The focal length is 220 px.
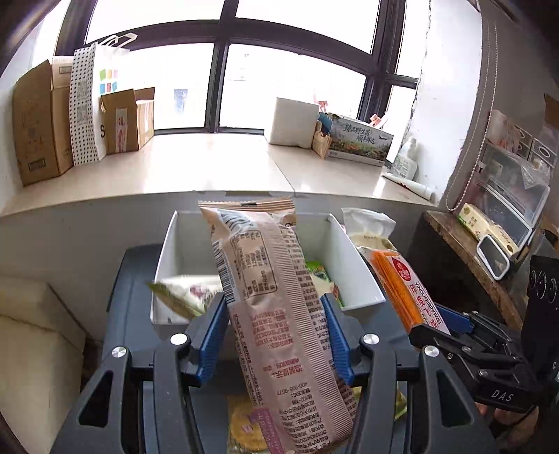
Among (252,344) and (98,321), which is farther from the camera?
(98,321)

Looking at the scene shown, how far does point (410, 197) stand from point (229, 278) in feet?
2.225

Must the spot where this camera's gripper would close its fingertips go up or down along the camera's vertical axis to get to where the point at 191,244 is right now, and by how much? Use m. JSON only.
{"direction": "up", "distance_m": 0.029}

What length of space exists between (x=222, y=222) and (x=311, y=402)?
111mm

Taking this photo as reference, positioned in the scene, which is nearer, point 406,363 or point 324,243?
point 406,363

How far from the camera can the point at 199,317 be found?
0.096 meters

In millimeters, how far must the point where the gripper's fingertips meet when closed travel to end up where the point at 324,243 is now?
318

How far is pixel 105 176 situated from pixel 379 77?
116.4 cm

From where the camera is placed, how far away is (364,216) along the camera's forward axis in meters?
0.415

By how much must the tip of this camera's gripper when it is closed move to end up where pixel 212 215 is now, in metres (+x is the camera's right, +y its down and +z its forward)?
(-0.041, -0.052, 0.005)

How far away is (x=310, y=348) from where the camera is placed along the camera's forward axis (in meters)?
0.091

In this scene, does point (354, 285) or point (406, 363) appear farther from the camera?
point (354, 285)

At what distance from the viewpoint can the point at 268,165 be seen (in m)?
0.545

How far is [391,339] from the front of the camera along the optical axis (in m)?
0.334

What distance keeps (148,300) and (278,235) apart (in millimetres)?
321

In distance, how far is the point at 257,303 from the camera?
10.0 centimetres

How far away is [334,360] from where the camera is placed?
8.7 centimetres

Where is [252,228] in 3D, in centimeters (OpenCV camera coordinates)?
(-1.3, -0.8, 12.2)

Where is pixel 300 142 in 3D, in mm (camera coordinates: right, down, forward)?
(90, -368, 732)

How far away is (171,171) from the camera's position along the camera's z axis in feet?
1.428

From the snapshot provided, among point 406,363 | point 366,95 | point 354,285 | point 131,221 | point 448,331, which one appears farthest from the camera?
point 366,95

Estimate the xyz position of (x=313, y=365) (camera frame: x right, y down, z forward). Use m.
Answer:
(0.017, 0.057, 0.087)

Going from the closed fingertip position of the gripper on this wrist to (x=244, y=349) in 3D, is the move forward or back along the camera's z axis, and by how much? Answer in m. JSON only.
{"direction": "back", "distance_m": 0.037}

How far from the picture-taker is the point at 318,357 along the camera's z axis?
8.9cm

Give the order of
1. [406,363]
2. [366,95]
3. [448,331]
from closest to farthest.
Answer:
[406,363] < [448,331] < [366,95]

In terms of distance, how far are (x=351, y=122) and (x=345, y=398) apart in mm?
791

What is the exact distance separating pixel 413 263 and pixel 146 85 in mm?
1350
